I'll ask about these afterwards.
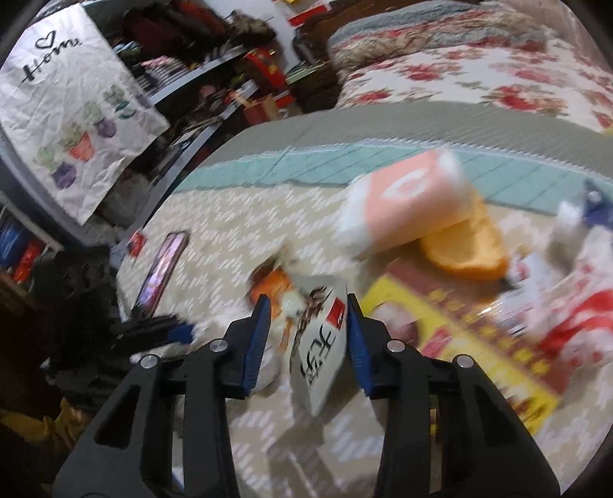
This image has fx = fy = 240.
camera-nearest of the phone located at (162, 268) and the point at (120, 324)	The point at (120, 324).
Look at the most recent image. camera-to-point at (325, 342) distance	4.3 inches.
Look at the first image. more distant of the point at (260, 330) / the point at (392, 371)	The point at (260, 330).
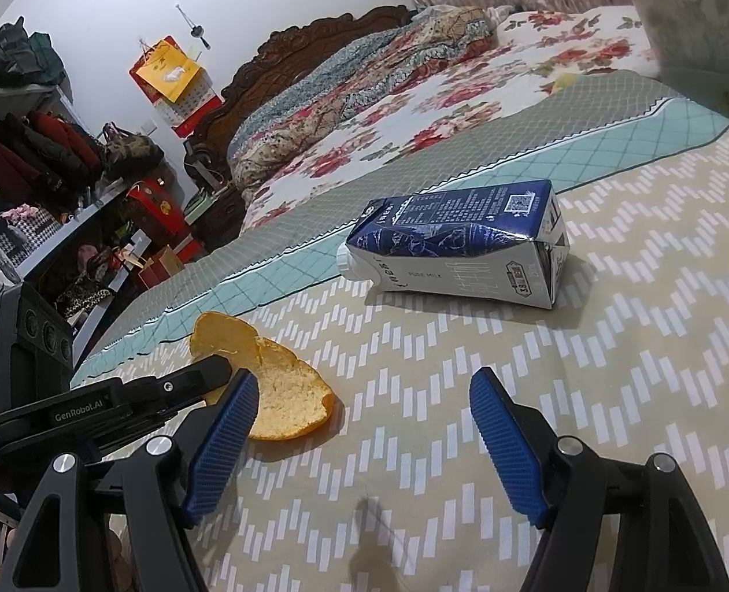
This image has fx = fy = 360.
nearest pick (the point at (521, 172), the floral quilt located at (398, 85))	The point at (521, 172).
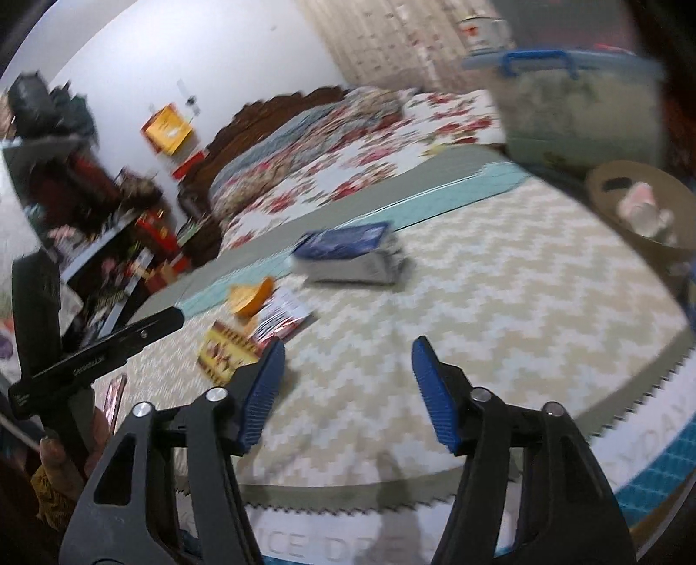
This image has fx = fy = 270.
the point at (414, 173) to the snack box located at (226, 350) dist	17.1 inches.
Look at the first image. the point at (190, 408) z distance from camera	1.9 inches.
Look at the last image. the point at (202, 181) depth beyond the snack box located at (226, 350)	69.3 inches.
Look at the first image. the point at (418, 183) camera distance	4.8 inches.
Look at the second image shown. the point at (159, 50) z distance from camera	63.2 inches.
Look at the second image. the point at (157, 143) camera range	76.1 inches.
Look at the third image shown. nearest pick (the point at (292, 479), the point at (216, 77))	The point at (292, 479).
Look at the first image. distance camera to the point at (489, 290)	4.4 inches.
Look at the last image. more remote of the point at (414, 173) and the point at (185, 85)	The point at (185, 85).
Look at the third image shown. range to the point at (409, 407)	6.4 inches.
